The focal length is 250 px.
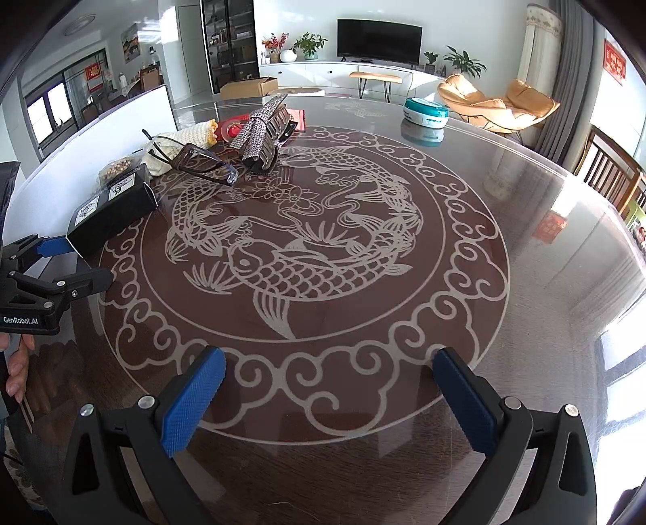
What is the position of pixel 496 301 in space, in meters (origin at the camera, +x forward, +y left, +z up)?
(0.132, -0.108, -0.015)

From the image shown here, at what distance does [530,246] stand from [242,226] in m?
0.24

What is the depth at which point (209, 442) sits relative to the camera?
0.09 m

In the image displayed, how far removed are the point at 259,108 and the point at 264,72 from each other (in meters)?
2.85

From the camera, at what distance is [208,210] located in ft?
0.60

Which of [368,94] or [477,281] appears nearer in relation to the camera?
[477,281]

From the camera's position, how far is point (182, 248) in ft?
0.52

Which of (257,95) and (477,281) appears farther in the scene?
(257,95)

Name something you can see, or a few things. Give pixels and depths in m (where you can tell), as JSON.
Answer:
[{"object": "box", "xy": [108, 214]}, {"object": "teal round tin", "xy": [425, 113], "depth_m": 0.286}, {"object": "glass-topped table", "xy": [323, 250]}]

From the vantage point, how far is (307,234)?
0.16 meters

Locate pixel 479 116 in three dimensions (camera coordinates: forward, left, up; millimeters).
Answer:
(1117, -972, 1021)

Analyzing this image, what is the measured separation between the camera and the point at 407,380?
0.354 ft

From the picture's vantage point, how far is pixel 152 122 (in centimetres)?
24.9

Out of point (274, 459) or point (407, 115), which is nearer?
point (274, 459)

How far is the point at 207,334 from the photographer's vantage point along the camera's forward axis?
12.2cm

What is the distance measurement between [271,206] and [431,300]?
0.13 meters

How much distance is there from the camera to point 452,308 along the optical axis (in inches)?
5.12

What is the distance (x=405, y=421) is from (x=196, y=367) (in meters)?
0.10
